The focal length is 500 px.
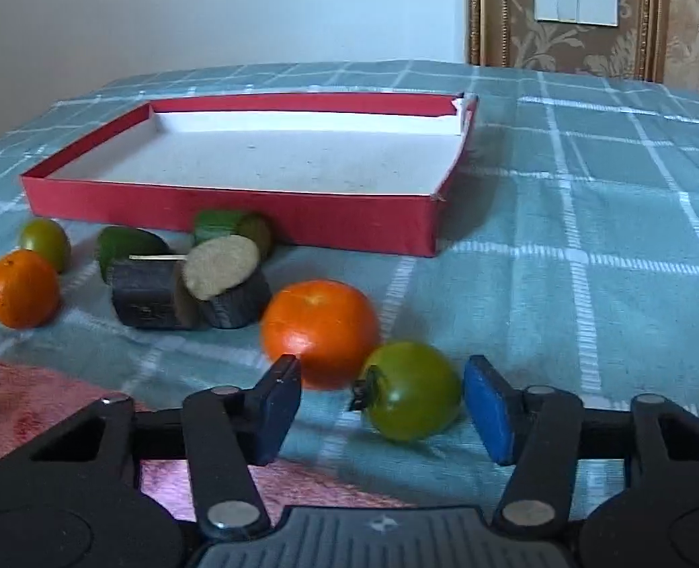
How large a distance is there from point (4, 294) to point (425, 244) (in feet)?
0.73

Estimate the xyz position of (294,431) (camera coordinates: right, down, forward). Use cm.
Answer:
(-2.0, 5.2, 17.4)

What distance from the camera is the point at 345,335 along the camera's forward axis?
17.8 cm

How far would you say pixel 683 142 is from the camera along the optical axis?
38.9cm

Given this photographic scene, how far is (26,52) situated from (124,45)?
27.7cm

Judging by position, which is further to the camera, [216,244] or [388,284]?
[388,284]

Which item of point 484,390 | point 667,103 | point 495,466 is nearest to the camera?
point 484,390

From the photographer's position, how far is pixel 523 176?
337 mm

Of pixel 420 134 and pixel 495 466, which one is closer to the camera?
pixel 495 466

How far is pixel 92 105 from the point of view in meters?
0.66

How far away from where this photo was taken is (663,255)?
24.6 cm

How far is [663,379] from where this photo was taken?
0.17 meters

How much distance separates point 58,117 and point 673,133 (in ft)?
2.57

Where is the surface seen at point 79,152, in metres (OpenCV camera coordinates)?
(-0.239, -0.110, 0.386)

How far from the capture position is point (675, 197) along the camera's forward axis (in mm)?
300

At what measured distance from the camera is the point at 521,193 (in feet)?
1.04

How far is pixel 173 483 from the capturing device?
0.482ft

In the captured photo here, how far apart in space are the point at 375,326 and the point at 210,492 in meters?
0.13

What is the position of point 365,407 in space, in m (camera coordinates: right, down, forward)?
(0.005, 0.040, 0.161)

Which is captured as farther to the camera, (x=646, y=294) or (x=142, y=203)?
(x=142, y=203)

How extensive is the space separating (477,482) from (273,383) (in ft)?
0.27

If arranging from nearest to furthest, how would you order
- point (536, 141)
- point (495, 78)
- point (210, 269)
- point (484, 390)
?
1. point (484, 390)
2. point (210, 269)
3. point (536, 141)
4. point (495, 78)

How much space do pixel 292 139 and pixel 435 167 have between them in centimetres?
13.6
